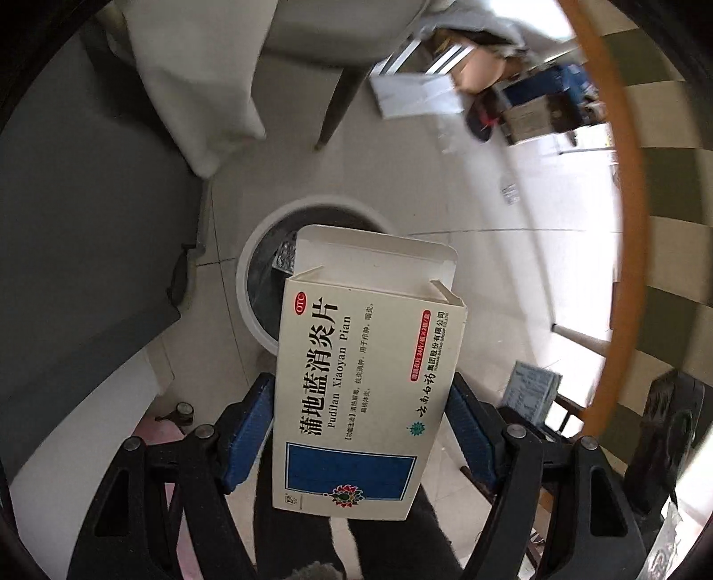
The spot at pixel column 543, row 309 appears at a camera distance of 869 mm.
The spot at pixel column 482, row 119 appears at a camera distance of 603 mm.
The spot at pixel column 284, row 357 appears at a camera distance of 93 mm.
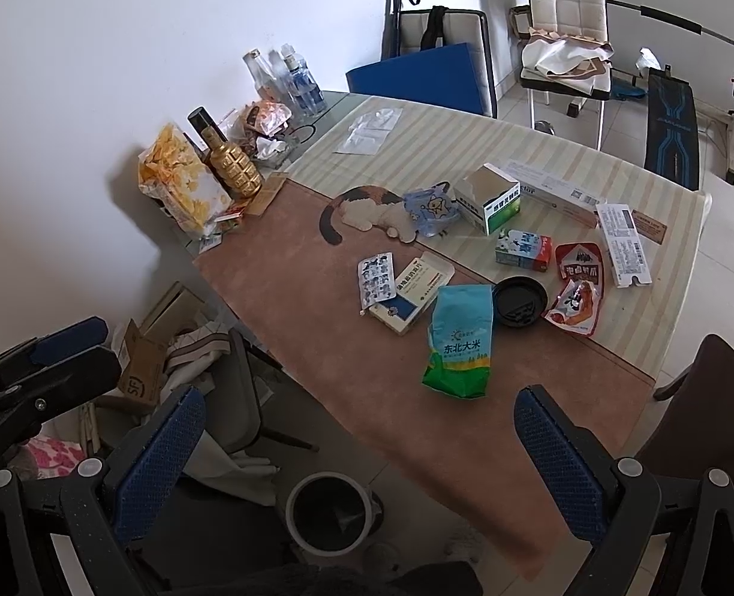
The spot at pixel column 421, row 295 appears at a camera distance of 561 mm.
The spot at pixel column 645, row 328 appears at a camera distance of 418 mm.
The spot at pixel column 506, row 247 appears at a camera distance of 529 mm.
